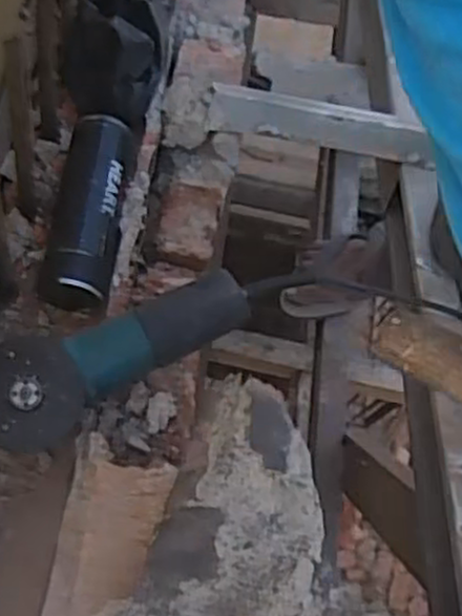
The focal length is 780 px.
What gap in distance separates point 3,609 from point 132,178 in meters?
0.464

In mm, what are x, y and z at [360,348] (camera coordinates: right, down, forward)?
(185, 57, 1183)

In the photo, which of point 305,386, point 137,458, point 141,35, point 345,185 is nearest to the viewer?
point 137,458

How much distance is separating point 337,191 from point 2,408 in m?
0.766

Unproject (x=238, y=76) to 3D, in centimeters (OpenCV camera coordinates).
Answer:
(0.9, -30.6, 102.2)

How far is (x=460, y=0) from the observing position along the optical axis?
280mm

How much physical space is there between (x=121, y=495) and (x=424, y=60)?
1.317 feet

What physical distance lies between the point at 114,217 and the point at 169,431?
0.237m

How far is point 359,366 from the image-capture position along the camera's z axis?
1.178 meters

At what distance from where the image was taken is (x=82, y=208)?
32.13 inches

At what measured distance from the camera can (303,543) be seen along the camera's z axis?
503 millimetres

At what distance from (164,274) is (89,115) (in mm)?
203

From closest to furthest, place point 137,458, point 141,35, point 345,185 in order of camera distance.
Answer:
1. point 137,458
2. point 141,35
3. point 345,185

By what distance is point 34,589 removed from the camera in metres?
0.748

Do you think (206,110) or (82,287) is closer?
(82,287)

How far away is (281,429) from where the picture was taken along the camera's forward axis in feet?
1.774

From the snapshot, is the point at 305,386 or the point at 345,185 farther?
the point at 305,386

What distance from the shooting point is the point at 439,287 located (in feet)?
2.659

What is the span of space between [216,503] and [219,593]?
54 millimetres

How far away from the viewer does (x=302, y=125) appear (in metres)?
0.916

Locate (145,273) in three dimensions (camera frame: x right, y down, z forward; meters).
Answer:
(-0.097, -0.039, 0.863)

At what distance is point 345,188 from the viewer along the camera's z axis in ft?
4.193
